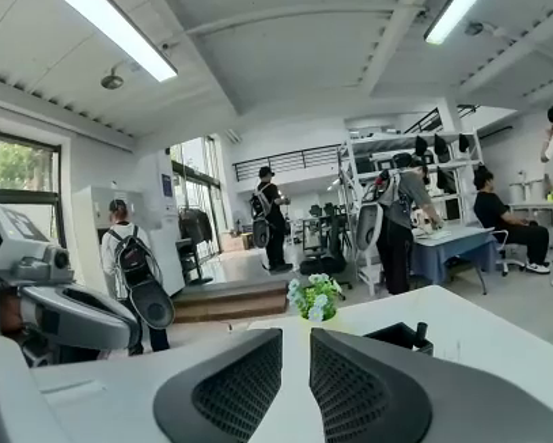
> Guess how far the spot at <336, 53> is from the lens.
1.98 meters
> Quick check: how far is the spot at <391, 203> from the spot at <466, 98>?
3.25 meters
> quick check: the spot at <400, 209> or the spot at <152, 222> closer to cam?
The spot at <400, 209>
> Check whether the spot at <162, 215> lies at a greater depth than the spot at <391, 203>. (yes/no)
Yes
